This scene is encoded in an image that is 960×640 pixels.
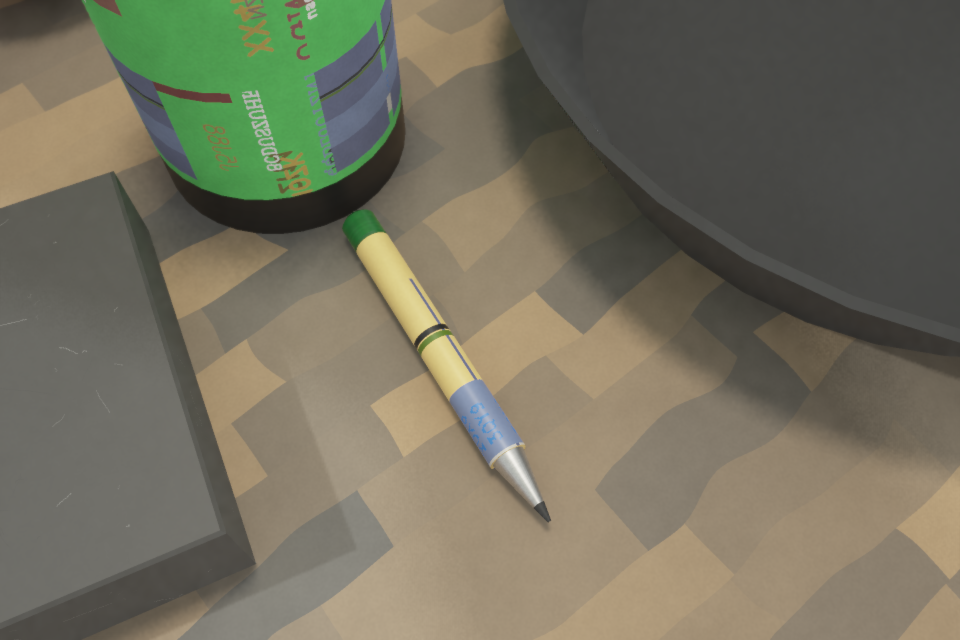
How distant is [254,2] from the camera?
16.2 centimetres

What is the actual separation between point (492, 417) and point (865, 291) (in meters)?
0.099

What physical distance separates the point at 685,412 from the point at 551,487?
3.7 cm

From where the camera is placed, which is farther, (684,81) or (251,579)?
(684,81)

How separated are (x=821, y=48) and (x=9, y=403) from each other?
0.231 meters

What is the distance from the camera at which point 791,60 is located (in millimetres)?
250

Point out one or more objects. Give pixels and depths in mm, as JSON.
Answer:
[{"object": "pen", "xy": [444, 356], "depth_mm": 198}]

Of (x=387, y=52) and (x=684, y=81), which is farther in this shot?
(x=684, y=81)

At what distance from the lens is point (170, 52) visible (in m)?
0.171

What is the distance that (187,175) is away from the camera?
0.696 feet

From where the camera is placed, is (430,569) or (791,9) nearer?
(430,569)

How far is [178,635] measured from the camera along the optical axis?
177mm

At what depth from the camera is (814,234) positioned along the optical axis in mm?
220

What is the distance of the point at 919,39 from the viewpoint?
254 mm

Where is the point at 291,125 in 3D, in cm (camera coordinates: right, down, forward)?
(-4.2, -4.3, 19.2)

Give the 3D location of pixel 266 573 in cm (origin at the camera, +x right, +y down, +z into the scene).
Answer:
(-4.5, 5.4, 18.3)

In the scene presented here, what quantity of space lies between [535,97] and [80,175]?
5.03 inches

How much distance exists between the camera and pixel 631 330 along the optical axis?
21.1 cm
